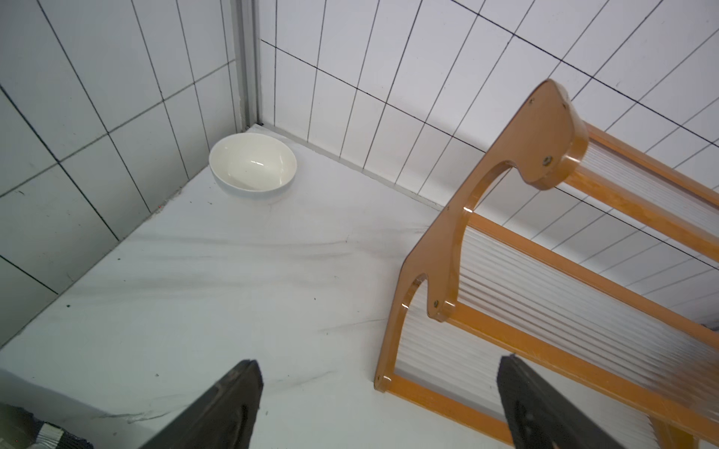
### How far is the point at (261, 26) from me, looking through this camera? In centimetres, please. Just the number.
42

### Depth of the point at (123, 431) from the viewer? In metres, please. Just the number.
0.23

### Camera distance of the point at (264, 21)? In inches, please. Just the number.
16

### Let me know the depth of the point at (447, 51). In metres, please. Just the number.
0.38

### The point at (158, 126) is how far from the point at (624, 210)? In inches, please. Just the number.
20

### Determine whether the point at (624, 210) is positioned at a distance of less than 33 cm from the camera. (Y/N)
Y

